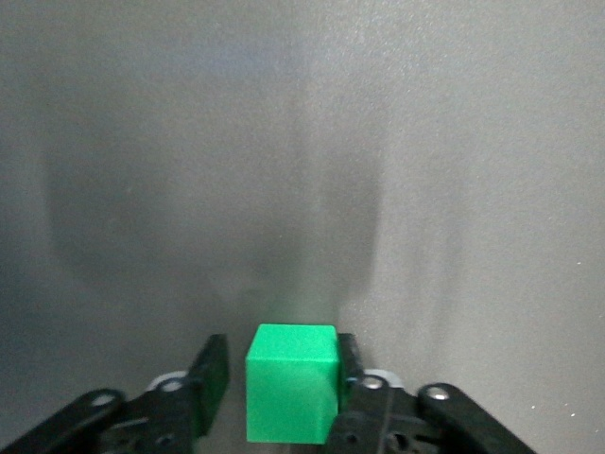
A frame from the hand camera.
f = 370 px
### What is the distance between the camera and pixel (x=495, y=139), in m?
0.161

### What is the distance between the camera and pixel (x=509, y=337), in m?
0.179

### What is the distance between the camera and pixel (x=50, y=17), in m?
0.144

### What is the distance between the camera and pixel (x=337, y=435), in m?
0.085

